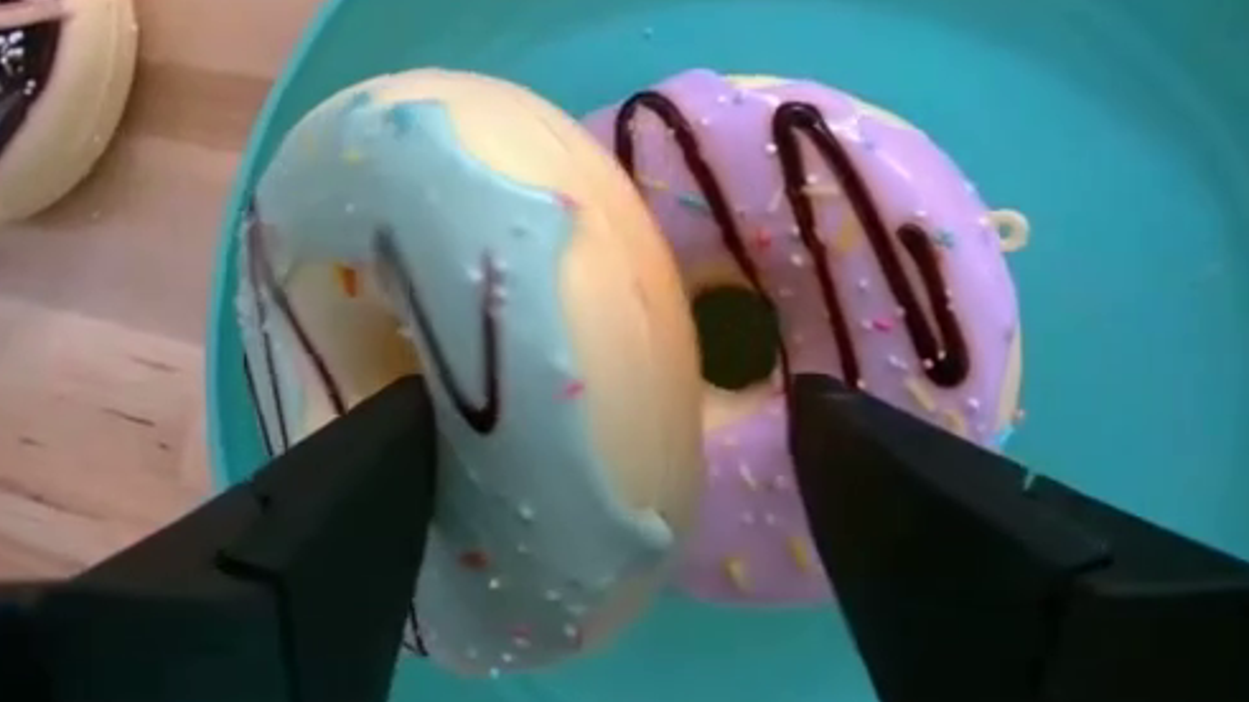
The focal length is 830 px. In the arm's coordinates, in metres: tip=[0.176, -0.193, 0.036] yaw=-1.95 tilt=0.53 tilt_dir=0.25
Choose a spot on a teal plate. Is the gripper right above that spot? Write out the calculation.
Teal plate: pixel (1143, 108)
Spot straight below the gripper: (626, 406)
Gap right in the picture ≈ 0.073 m
Gap up in the picture ≈ 0.044 m
Picture right, in the arm's axes = (cos(yaw), sin(yaw)) = (cos(-1.95), sin(-1.95)) = (-0.370, -0.929)
Picture up, in the arm's axes = (-sin(yaw), cos(yaw)) = (0.929, -0.370)
Move = gap right · picture right + gap up · picture up = 0.073 · (-0.370, -0.929) + 0.044 · (0.929, -0.370) = (0.014, -0.084) m
Goal = tip + move = (0.176, -0.193) + (0.014, -0.084) = (0.190, -0.277) m
Length of the move = √(0.014² + (-0.084)²) = 0.085 m
Lined up (within 0.02 m)? 0.085 ≥ 0.02, so no
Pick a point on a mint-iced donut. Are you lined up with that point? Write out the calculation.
Mint-iced donut: pixel (479, 314)
Spot straight below the gripper: (626, 406)
Gap right in the picture ≈ -0.011 m
Gap up in the picture ≈ 0.012 m
Picture right, in the arm's axes = (cos(yaw), sin(yaw)) = (cos(-1.95), sin(-1.95)) = (-0.370, -0.929)
Picture up, in the arm's axes = (-sin(yaw), cos(yaw)) = (0.929, -0.370)
Move = gap right · picture right + gap up · picture up = -0.011 · (-0.370, -0.929) + 0.012 · (0.929, -0.370) = (0.015, 0.006) m
Goal = tip + move = (0.176, -0.193) + (0.015, 0.006) = (0.191, -0.187) m
Length of the move = √(0.015² + 0.006²) = 0.016 m
Lined up (within 0.02 m)? 0.016 < 0.02, so yes
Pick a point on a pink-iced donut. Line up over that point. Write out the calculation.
Pink-iced donut: pixel (866, 263)
Spot straight below the gripper: (626, 406)
Gap right in the picture ≈ 0.029 m
Gap up in the picture ≈ 0.018 m
Picture right, in the arm's axes = (cos(yaw), sin(yaw)) = (cos(-1.95), sin(-1.95)) = (-0.370, -0.929)
Picture up, in the arm's axes = (-sin(yaw), cos(yaw)) = (0.929, -0.370)
Move = gap right · picture right + gap up · picture up = 0.029 · (-0.370, -0.929) + 0.018 · (0.929, -0.370) = (0.006, -0.034) m
Goal = tip + move = (0.176, -0.193) + (0.006, -0.034) = (0.182, -0.227) m
Length of the move = √(0.006² + (-0.034)²) = 0.035 m
Lined up before moving (within 0.02 m)? 0.035 ≥ 0.02, so no
